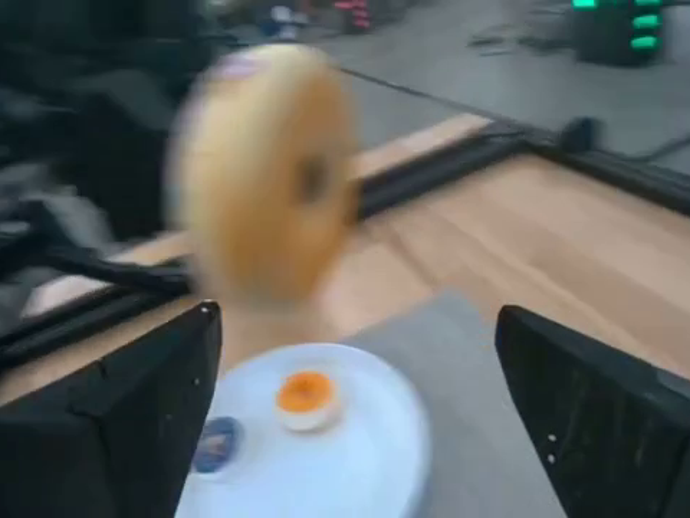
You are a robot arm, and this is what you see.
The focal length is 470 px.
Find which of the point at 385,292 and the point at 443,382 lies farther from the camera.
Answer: The point at 385,292.
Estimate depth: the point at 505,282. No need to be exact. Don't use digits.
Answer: Forty-five centimetres.
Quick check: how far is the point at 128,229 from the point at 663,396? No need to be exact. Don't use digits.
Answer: Seventeen centimetres.
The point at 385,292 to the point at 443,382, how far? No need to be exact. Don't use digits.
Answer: Thirteen centimetres.
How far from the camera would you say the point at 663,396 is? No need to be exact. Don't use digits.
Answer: Seven centimetres.
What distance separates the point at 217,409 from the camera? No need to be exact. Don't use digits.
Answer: Thirty-eight centimetres.
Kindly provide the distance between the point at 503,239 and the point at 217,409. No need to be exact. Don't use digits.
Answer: Thirty-three centimetres.
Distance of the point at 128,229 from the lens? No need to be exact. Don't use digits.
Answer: Eighteen centimetres.
